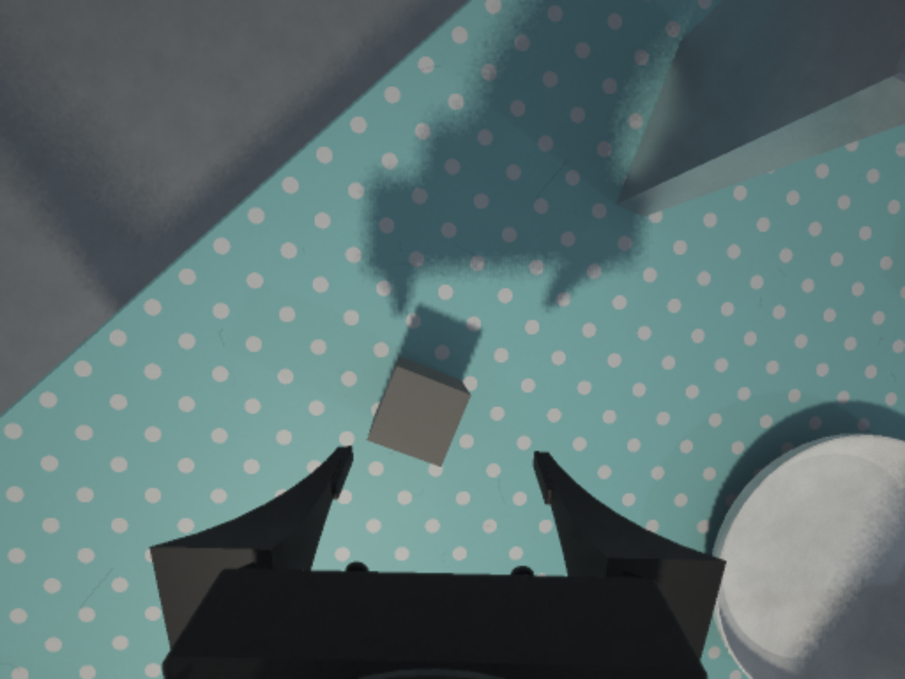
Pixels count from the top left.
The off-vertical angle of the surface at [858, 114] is 0°.
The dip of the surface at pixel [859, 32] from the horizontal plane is 90°.
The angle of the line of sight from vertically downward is 8°.
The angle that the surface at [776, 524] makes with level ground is 0°.
